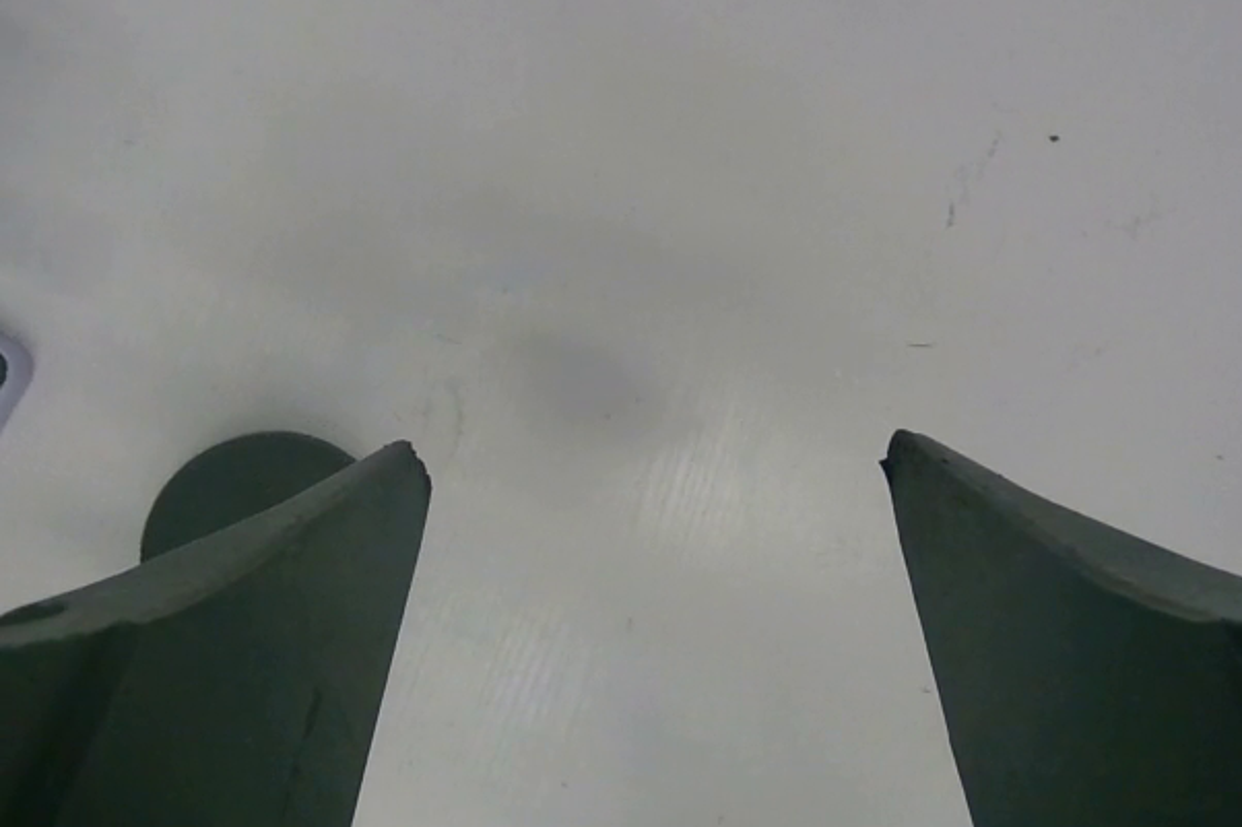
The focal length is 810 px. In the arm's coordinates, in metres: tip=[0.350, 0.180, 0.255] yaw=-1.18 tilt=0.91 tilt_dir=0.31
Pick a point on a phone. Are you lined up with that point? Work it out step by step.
Phone: pixel (15, 361)
Going straight down, the gripper lands at: (611, 406)
Offset right in the image ≈ -0.270 m
Offset up in the image ≈ 0.022 m
Image right, in the arm's axes = (cos(yaw), sin(yaw)) = (cos(-1.18), sin(-1.18)) = (0.381, -0.925)
Image up, in the arm's axes = (-sin(yaw), cos(yaw)) = (0.925, 0.381)
Move = offset right × image right + offset up × image up = -0.270 × (0.381, -0.925) + 0.022 × (0.925, 0.381) = (-0.083, 0.258) m
Target = tip + move = (0.350, 0.180) + (-0.083, 0.258) = (0.267, 0.438) m
Length of the move = √((-0.083)² + 0.258²) = 0.271 m
Lined up (within 0.02 m)? 0.271 ≥ 0.02, so no
